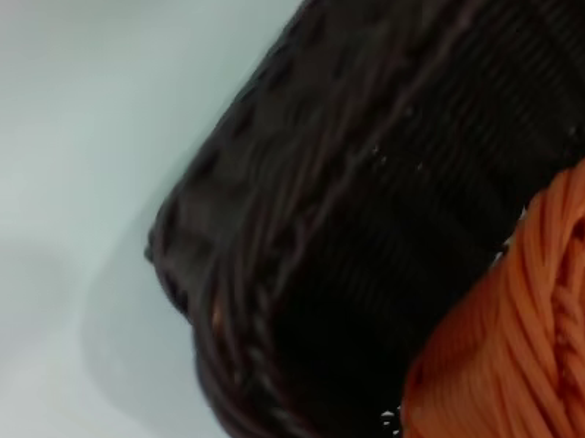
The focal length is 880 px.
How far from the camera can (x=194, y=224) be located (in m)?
0.25

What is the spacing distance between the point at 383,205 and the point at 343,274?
3.0cm

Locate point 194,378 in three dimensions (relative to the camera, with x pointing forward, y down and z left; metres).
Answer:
(0.307, 0.055, 0.033)

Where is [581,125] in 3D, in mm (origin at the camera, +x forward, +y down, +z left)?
(381, -41, -126)

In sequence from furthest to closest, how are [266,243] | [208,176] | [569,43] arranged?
[569,43], [208,176], [266,243]

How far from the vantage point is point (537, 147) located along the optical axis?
0.37 meters

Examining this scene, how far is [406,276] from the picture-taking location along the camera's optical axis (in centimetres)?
34.7

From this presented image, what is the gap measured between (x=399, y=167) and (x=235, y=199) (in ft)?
0.40

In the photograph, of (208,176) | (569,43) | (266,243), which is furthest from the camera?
(569,43)

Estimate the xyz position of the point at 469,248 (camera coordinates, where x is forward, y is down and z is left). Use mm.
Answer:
(362, 12, -73)

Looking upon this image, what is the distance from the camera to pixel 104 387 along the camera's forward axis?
0.29 metres

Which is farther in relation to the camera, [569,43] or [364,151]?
[569,43]

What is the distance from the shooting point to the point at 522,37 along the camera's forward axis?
1.160 feet

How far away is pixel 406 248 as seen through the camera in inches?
13.55

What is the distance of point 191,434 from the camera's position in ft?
1.02

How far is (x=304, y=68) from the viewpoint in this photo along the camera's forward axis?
0.25 metres

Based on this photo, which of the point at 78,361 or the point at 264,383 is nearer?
the point at 264,383

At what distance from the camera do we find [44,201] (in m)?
0.26

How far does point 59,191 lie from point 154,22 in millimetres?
58

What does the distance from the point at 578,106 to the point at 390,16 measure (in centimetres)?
19.1

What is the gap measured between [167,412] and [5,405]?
0.181 feet

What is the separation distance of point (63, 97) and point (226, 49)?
55 millimetres
